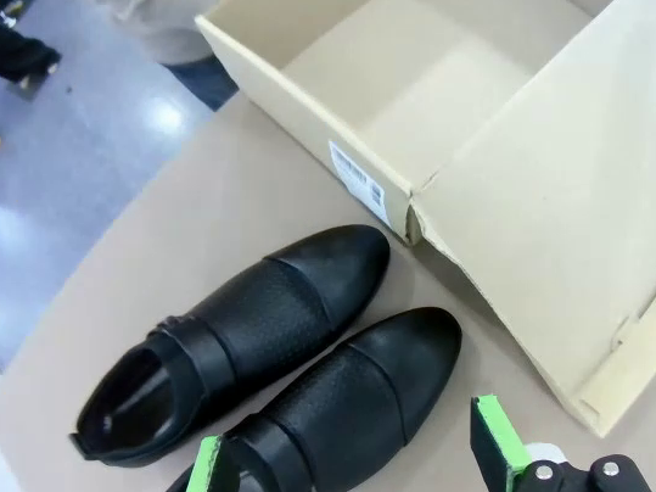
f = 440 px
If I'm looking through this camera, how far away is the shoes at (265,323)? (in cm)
I'd say 29.4 cm.

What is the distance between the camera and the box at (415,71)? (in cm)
Roughly 35.1 cm.

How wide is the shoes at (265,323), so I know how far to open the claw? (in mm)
Probably around 74 mm.

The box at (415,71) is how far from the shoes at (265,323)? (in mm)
It's about 257 mm.

